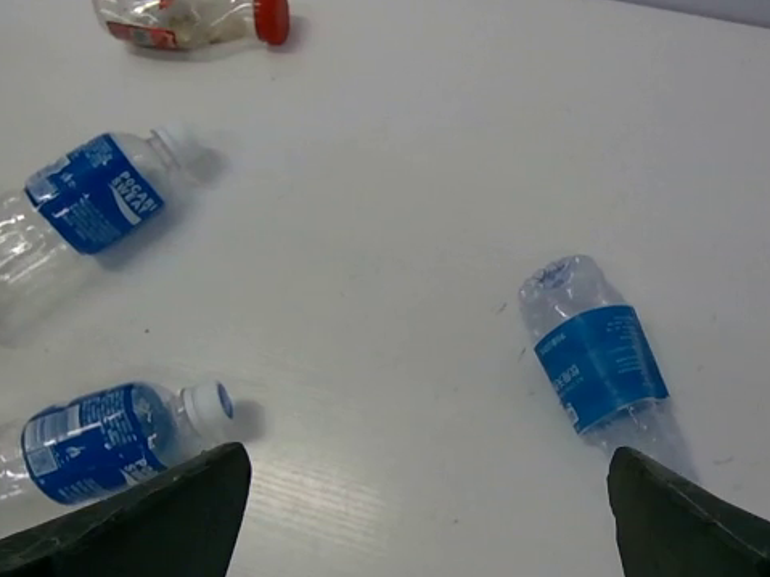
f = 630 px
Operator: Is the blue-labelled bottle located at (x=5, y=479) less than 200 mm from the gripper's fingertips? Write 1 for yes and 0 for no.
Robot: 0
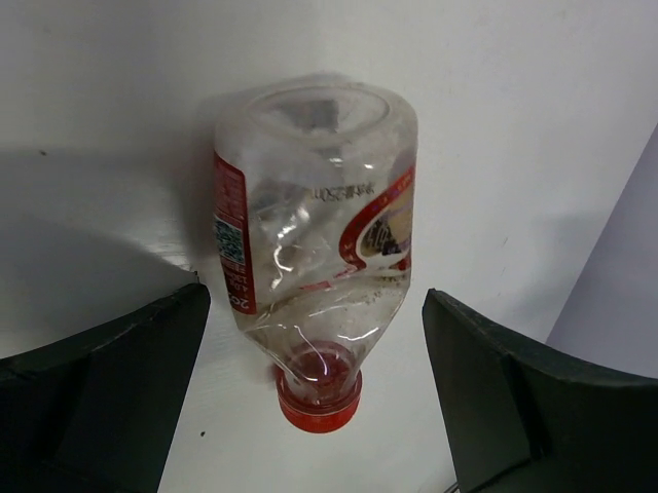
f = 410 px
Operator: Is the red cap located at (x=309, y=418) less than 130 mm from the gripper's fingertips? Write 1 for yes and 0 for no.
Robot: 1
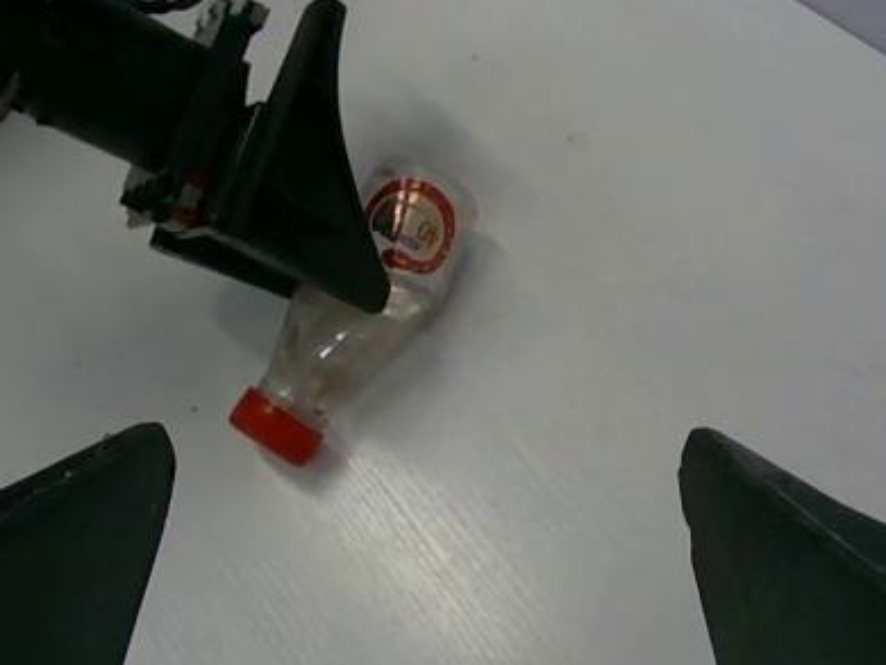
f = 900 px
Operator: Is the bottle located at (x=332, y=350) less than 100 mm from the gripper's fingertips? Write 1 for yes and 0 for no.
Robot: 0
